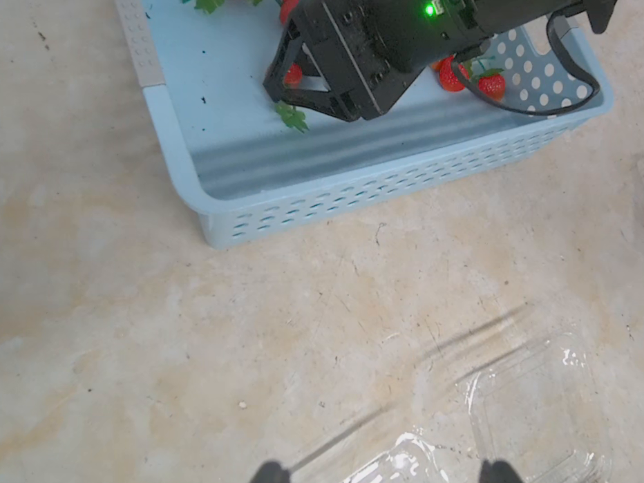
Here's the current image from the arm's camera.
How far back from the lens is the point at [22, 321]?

The camera is 25.5 cm from the point at [22, 321].

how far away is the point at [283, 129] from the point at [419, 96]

Roughly 11.5 cm.

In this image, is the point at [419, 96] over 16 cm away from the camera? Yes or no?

yes

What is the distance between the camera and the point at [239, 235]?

Roughly 26.9 cm.

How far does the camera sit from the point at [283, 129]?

It's about 31.6 cm away.

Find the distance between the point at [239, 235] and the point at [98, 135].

Estimated: 10.5 cm.

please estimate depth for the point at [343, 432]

27.6 cm or so.

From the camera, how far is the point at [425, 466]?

It's about 28.2 cm away.

